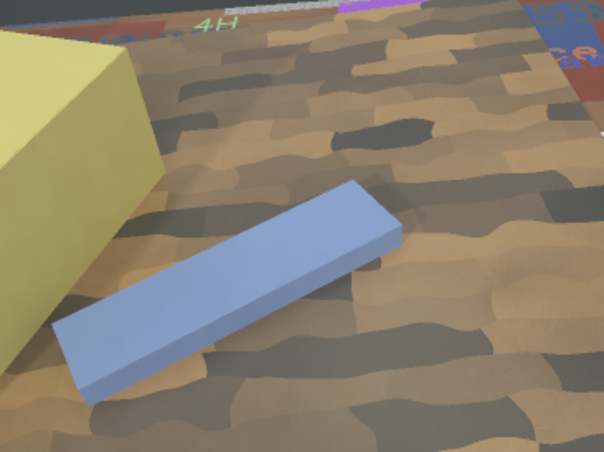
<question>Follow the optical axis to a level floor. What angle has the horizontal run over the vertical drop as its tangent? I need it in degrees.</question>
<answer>about 46°</answer>
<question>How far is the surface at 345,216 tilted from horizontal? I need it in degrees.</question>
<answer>about 0°</answer>
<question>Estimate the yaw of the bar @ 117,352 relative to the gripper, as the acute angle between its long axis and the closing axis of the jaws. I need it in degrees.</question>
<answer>about 29°</answer>
